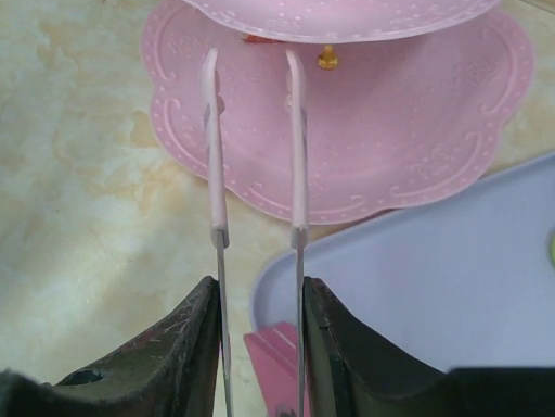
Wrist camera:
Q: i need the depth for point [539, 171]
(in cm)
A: 29.5
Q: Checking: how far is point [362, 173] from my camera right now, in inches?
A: 11.7
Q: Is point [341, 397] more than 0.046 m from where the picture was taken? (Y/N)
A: Y
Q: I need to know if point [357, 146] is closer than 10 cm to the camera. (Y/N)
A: N
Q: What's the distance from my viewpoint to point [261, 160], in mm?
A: 306
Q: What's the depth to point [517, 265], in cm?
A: 27.2
